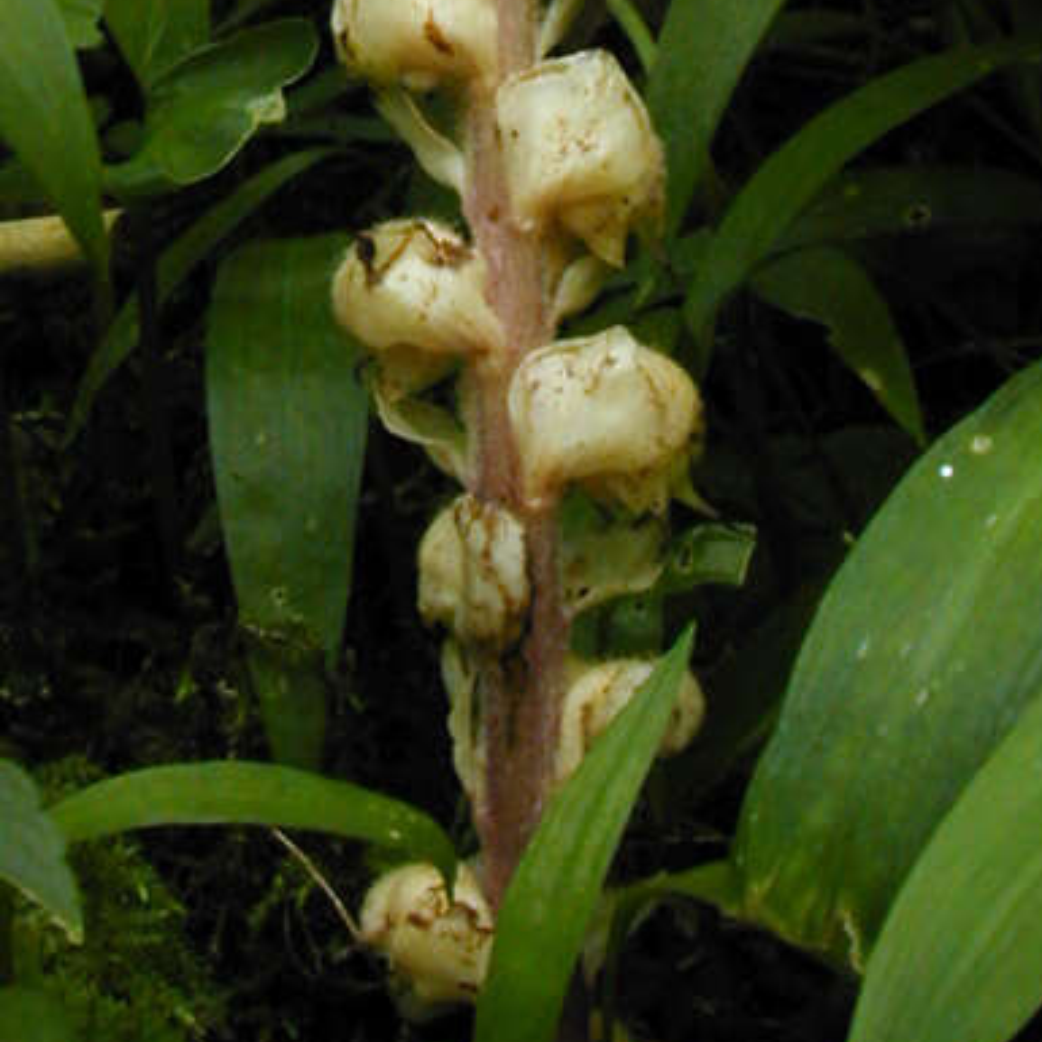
- the white flower bud at [580, 150] range from camera: 40.1 centimeters
- which farther the surface at [9, 675] or the surface at [458, 39]: the surface at [9, 675]
- the surface at [269, 385] depth estimate: 50.6 centimeters
- measured distance the surface at [269, 385] to the white flower bud at [580, 150]: 11.5 centimeters
- the surface at [128, 710] depth value: 54.1 centimeters
- Distance (the surface at [9, 675], the surface at [128, 710]): 1.6 centimeters
